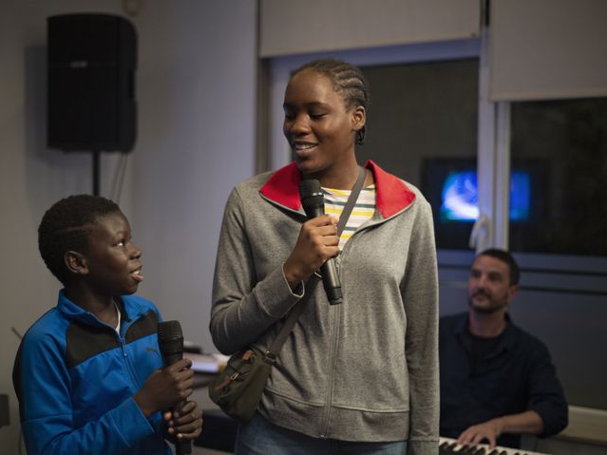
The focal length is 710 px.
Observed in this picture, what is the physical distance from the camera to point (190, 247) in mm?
4118

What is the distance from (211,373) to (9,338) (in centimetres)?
115

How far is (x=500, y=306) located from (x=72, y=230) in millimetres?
1917

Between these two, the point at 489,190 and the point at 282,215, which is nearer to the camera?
the point at 282,215

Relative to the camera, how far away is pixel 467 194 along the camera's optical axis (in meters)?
3.57

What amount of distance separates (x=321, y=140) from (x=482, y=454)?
134 centimetres

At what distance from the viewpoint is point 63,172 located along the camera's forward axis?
12.4 feet

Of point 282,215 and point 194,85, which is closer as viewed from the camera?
point 282,215

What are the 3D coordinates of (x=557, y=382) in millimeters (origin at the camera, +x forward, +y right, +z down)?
(2698, 953, 582)

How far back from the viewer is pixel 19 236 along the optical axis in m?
3.52

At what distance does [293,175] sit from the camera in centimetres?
153

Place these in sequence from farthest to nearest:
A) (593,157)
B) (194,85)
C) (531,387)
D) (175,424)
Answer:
1. (194,85)
2. (593,157)
3. (531,387)
4. (175,424)

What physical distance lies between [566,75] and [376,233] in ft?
6.95

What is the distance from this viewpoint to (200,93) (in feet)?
13.3

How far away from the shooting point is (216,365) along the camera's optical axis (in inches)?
117

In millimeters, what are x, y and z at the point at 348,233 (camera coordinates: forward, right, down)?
(1469, 92, 12)

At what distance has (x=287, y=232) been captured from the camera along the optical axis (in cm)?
146

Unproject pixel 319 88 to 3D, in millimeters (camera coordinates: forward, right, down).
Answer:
(1435, 32, -278)

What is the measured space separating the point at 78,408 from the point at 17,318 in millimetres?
2357

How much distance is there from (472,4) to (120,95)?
5.67 ft

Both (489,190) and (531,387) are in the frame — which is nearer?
(531,387)

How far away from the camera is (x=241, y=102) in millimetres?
3950

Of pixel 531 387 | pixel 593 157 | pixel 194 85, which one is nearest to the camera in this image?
pixel 531 387
